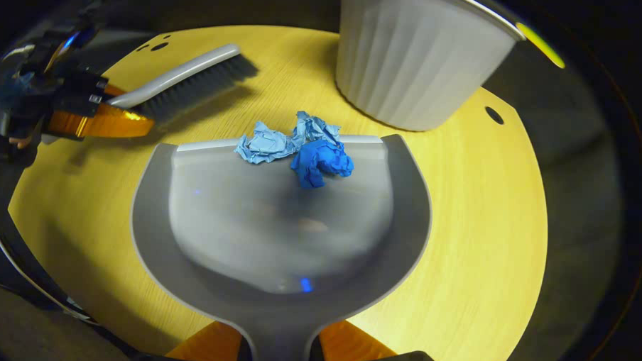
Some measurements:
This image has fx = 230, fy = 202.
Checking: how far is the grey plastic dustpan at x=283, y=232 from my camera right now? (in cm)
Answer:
16.6 centimetres
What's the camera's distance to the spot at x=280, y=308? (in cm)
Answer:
12.0 centimetres
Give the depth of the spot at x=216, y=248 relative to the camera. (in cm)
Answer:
15.2 centimetres
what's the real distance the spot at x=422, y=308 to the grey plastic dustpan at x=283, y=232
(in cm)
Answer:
16.5 centimetres
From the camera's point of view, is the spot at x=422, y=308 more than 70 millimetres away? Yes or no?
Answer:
Yes
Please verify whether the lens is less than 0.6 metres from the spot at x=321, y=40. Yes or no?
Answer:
Yes
